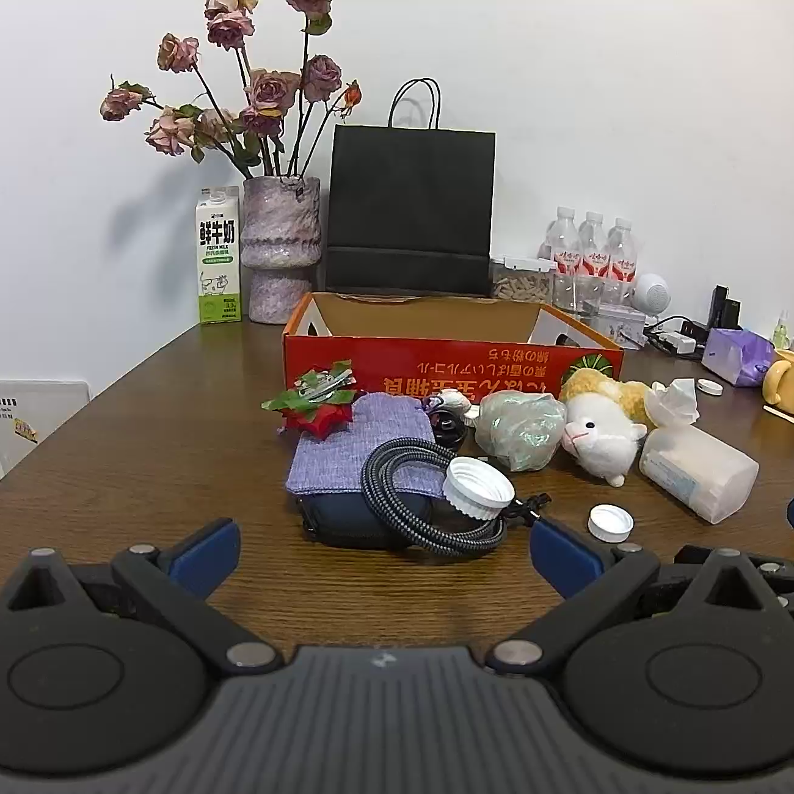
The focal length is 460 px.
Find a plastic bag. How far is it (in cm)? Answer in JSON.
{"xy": [520, 428], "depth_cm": 30.9}
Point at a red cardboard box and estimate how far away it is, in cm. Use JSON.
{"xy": [405, 346], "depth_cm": 38.1}
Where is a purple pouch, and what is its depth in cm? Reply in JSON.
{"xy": [741, 356], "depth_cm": 55.2}
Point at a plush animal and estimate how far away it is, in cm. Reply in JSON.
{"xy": [601, 433], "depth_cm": 30.6}
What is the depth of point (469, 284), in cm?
69.9
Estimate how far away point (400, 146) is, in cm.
62.5
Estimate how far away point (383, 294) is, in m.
0.706
